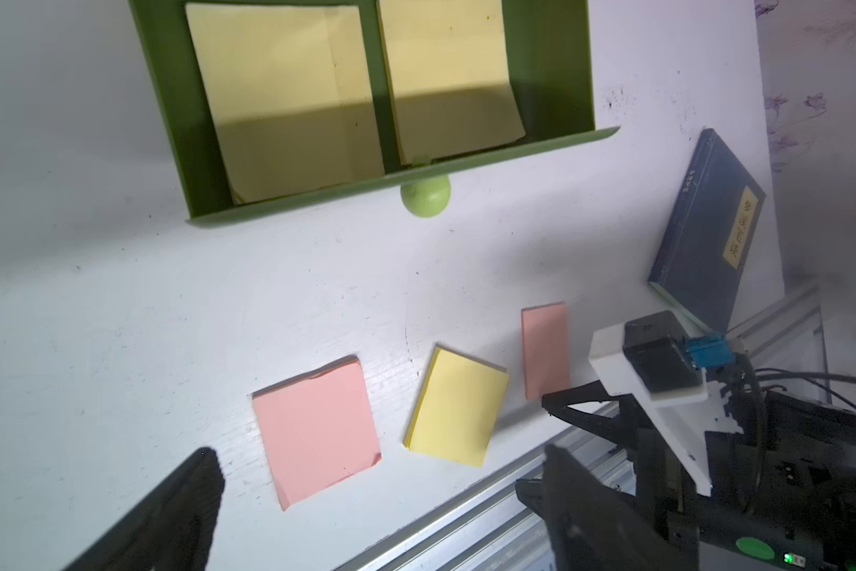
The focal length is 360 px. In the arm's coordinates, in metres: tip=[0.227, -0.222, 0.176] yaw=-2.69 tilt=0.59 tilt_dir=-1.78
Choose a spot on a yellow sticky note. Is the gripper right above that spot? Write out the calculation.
Yellow sticky note: at (465, 386)
Spot straight below the gripper: (302, 337)
Error right in the image ≈ 0.133 m
Error up in the image ≈ -0.049 m
Image right, in the arm's axes = (cos(yaw), sin(yaw)) = (cos(-2.69), sin(-2.69)) = (-0.900, -0.436)
Image up, in the arm's axes = (-sin(yaw), cos(yaw)) = (0.436, -0.900)
Move = error right * image right + error up * image up = 0.133 * (-0.900, -0.436) + (-0.049) * (0.436, -0.900) = (-0.141, -0.014) m
Target = tip + move = (0.227, -0.222) + (-0.141, -0.014) = (0.086, -0.236) m
Distance to move = sqrt((-0.141)^2 + (-0.014)^2) = 0.142 m
Lined up (within 0.02 m)? 0.142 >= 0.02, so no
